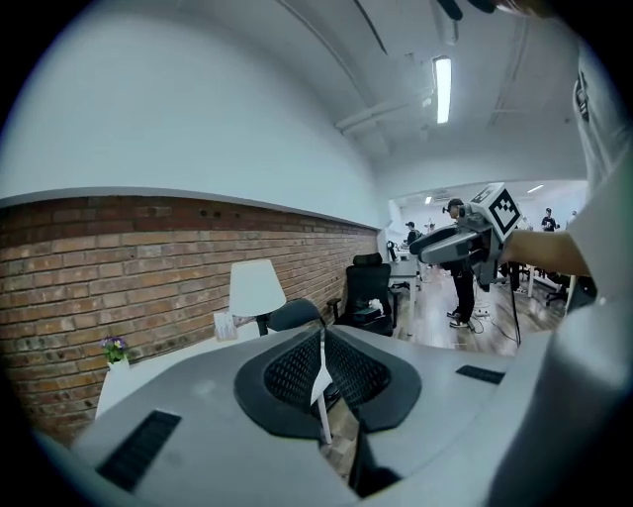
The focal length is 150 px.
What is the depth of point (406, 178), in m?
2.660
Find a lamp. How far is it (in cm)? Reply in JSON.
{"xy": [255, 294], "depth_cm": 45.4}
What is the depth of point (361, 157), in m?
2.387
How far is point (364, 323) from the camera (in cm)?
115.5
